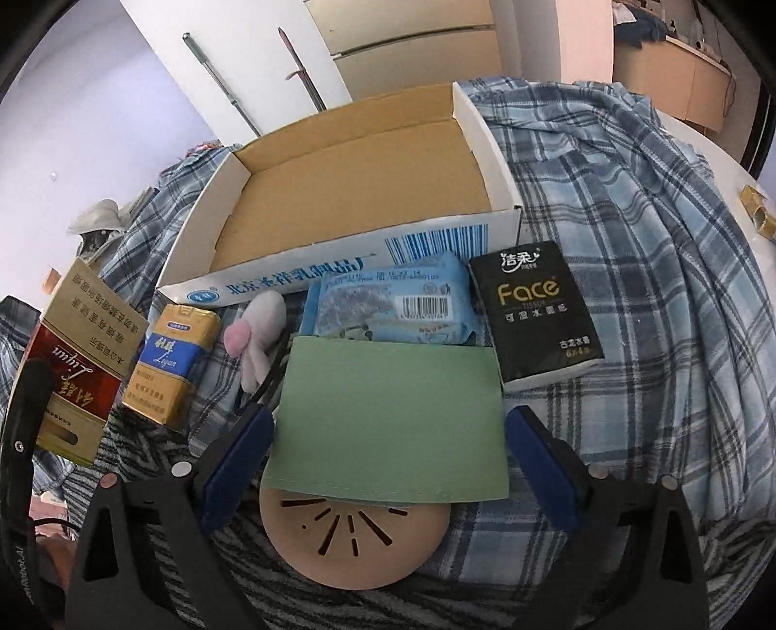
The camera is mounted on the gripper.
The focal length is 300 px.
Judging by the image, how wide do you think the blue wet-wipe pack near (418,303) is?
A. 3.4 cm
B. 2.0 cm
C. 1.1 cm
A
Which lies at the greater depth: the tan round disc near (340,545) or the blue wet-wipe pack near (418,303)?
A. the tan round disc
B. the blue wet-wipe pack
B
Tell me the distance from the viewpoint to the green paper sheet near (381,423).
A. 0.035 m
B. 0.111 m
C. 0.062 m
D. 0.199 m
B
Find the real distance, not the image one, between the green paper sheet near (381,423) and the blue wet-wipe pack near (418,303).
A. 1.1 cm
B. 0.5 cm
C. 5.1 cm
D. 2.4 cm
C
